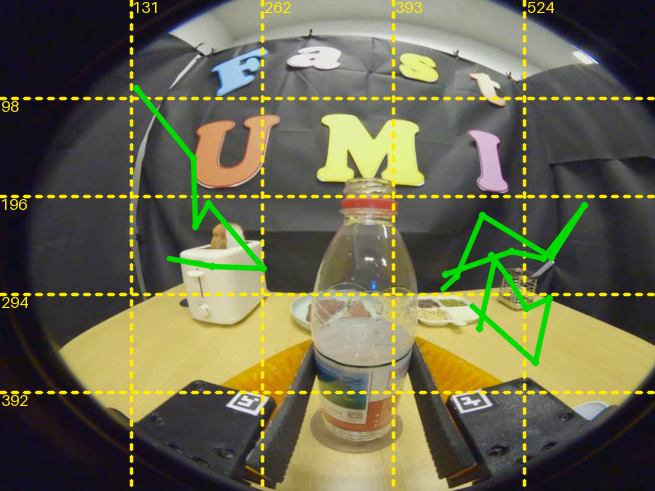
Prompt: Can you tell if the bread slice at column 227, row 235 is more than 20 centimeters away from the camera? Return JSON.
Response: {"value": true}

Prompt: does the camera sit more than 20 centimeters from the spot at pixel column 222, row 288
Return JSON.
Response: {"value": true}

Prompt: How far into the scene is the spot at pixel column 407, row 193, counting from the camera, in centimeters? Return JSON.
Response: {"value_cm": 65.7}

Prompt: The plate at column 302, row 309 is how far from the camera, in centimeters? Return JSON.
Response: {"value_cm": 44.6}

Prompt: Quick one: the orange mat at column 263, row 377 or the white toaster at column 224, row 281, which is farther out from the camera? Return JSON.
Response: {"value": "white toaster"}

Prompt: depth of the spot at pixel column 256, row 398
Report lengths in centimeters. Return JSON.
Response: {"value_cm": 6.6}

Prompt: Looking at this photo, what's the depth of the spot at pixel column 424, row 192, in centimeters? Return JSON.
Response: {"value_cm": 65.9}

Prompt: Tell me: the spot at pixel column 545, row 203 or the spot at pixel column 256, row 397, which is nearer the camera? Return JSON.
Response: {"value": "spot at pixel column 256, row 397"}

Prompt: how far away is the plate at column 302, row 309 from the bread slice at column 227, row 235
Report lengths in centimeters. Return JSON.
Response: {"value_cm": 23.0}

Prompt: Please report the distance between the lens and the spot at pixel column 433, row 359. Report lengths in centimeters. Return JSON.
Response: {"value_cm": 9.9}

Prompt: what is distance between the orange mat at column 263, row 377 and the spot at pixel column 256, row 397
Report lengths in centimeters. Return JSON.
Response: {"value_cm": 2.7}

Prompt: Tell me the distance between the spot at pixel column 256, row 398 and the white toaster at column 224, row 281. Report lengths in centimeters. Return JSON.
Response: {"value_cm": 33.7}

